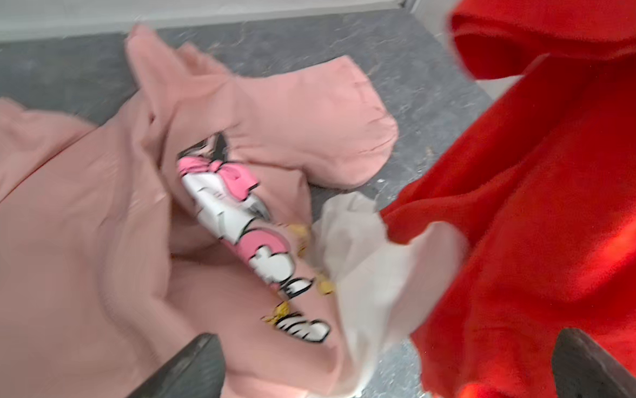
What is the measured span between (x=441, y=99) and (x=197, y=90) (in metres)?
0.44

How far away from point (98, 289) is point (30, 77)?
0.31m

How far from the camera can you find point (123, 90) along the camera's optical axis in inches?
18.61

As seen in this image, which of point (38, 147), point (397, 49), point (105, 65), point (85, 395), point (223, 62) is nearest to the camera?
point (85, 395)

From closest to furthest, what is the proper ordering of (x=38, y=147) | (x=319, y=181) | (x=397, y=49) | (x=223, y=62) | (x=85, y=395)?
(x=85, y=395) → (x=38, y=147) → (x=319, y=181) → (x=223, y=62) → (x=397, y=49)

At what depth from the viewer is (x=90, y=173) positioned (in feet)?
1.17

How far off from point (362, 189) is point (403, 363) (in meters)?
0.20

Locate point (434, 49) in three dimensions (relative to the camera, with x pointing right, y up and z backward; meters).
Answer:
(0.258, 0.313, -0.744)

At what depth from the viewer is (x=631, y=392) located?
6.4cm

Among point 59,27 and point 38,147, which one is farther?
point 59,27

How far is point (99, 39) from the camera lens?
50.2cm

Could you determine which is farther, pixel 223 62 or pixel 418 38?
pixel 418 38

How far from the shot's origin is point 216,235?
25.4 cm

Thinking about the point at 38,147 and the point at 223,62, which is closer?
the point at 38,147

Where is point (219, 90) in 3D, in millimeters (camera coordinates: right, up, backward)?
(-107, 118, -430)

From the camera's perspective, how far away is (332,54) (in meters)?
0.63

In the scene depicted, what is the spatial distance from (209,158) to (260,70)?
0.32 metres

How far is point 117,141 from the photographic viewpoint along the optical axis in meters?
0.37

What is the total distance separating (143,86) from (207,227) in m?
0.21

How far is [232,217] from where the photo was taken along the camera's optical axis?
9.80 inches

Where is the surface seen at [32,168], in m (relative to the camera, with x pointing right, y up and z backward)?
(-0.234, 0.028, -0.361)

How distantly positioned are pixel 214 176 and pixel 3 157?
0.20m

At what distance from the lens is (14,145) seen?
1.194ft
